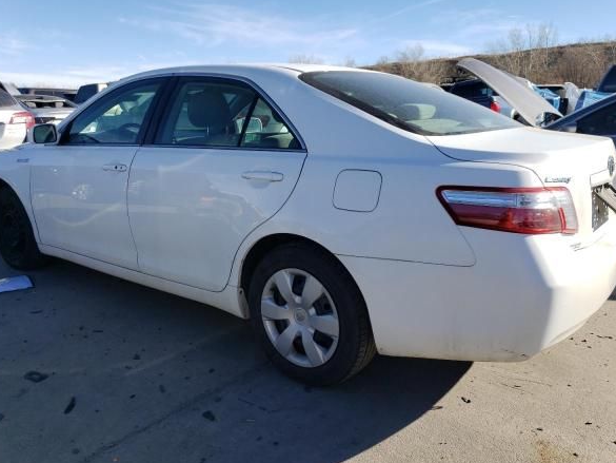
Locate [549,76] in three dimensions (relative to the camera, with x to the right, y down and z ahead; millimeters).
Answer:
(15526, -9970, 35109)

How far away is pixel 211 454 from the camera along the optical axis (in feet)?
7.65

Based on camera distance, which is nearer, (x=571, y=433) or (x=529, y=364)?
(x=571, y=433)

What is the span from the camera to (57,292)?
13.8 ft

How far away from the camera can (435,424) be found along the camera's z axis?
252 centimetres

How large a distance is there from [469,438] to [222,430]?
1098 mm

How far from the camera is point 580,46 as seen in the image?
39743mm

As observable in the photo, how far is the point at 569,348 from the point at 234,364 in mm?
1949

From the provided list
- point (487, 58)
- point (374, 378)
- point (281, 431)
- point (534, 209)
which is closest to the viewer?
point (534, 209)

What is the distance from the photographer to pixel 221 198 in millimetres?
2877

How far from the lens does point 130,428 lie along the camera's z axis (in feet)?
8.22

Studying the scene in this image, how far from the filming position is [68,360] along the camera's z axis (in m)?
3.15

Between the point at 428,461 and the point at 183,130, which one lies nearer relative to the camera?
the point at 428,461

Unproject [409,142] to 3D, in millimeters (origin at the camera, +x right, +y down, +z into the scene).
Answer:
(436, -381, 2351)

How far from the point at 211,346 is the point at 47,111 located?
8.24 metres

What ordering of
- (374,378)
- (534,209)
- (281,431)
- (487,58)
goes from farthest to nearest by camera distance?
(487,58) > (374,378) > (281,431) > (534,209)

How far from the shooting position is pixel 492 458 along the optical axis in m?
2.28

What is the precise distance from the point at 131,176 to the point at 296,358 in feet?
4.95

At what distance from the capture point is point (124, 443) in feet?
7.88

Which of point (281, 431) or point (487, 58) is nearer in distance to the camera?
point (281, 431)

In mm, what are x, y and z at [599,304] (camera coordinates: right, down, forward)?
(1308, 326, 2460)

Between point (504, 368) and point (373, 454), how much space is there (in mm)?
1067

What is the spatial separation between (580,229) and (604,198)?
43cm
